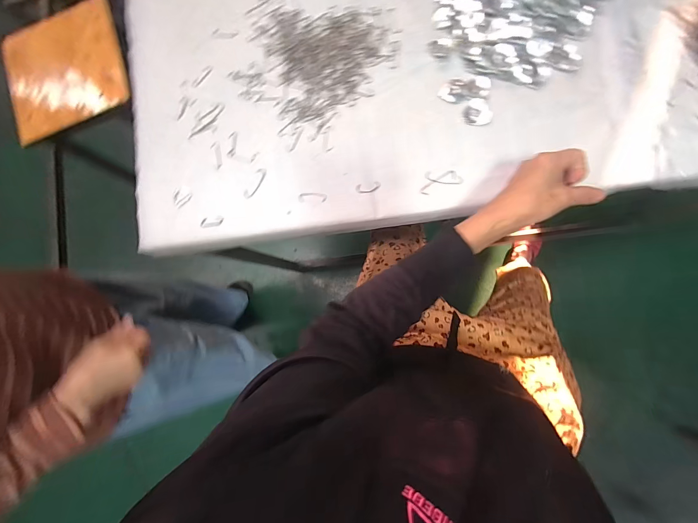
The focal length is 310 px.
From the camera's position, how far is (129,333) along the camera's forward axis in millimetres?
451

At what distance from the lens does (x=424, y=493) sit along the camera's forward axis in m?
0.16

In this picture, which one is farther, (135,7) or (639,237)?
(639,237)

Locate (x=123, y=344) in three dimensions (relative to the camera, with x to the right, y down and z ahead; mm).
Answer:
(-318, 117, 439)

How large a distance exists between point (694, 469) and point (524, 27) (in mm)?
1533

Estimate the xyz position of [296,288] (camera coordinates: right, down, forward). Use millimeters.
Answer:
(-213, 112, 1273)

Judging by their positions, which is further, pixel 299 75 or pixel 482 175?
pixel 299 75

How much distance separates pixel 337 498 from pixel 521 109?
50.4 cm

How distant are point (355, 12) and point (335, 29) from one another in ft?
0.13

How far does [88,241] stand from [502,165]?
138.7 cm

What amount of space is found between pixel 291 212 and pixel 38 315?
0.37 m

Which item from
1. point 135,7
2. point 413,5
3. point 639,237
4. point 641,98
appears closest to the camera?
point 641,98

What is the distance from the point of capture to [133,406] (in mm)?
534

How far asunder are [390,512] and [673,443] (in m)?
1.58

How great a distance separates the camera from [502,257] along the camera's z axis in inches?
45.83

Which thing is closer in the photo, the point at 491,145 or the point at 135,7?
the point at 491,145

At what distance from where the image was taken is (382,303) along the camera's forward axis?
32.7cm

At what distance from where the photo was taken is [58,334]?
437mm

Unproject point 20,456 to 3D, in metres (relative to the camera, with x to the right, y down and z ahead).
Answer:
(-0.365, 0.217, 0.346)

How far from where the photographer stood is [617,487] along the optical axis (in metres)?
1.26

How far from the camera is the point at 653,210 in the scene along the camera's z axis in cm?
106.6

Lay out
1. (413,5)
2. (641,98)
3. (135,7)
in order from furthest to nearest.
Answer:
(135,7)
(413,5)
(641,98)

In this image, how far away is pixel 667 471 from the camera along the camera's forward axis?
3.708 ft
